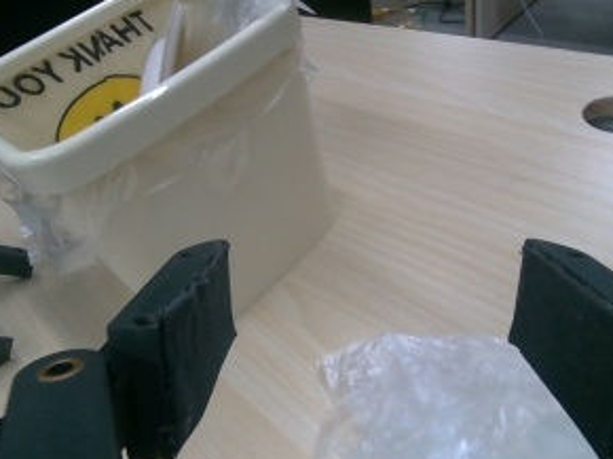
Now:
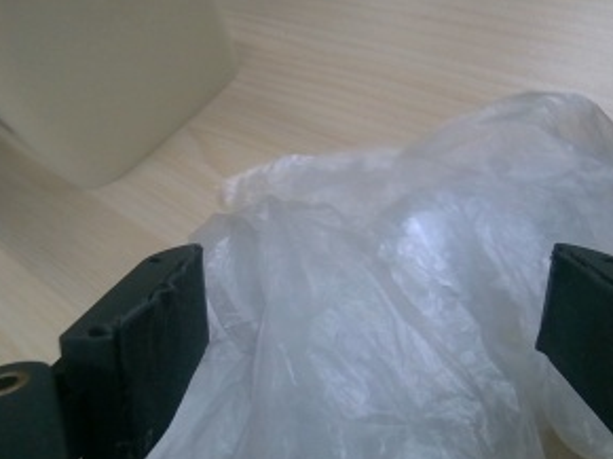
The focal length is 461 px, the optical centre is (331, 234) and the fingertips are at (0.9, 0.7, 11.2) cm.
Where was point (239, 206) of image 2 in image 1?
[342, 389]
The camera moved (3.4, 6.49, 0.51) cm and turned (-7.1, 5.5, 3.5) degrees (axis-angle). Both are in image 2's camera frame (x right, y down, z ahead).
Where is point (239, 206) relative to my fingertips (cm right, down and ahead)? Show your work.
Same point in image 1: (342, 389)
Lens distortion: small
Without the rotation = (342, 389) rotated by (7.1, -5.5, -3.5) degrees = (305, 328)
Shift in y = 328 - 206 = 122 px
Pixels from centre = 328 - 234 = 94 px
Depth = (focal length × move down - pixels from centre × move ahead) / shift = (461 × 6.49 - 94 × 0.51) / 122 = (2991.89 - 47.94) / 122 = 2943.95 / 122 = 24.1 cm
Right of the camera = (x - centre x) × depth / focal length = (239 - 331) × 24.1 / 461 = -4.8 cm
Down from the camera = (y - centre y) × depth / focal length = (206 - 234) × 24.1 / 461 = -1.5 cm
From the fingertips = (right, down, depth) - fingertips = (-4.8, -1.5, 24.1) - (0.9, 0.7, 11.2) = (-5.7, -2.2, 12.9) cm
If I closed now, would that point be between the fingertips? no
